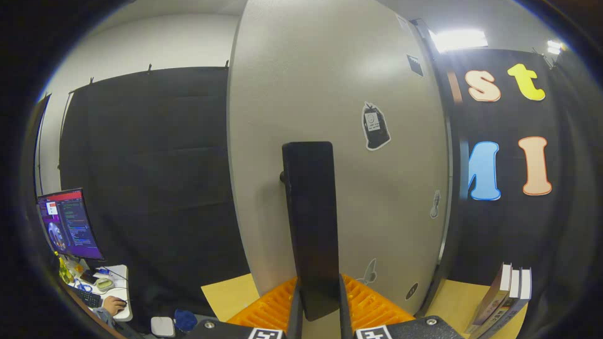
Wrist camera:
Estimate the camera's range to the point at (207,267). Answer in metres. It's 1.028m away.
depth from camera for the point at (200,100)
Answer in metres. Depth: 1.110m.
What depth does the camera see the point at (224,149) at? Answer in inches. About 47.6in.
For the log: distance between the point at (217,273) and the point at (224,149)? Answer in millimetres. About 890mm, straight-line.
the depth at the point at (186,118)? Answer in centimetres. The camera is 106.1cm from the point at (186,118).
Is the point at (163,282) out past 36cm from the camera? Yes
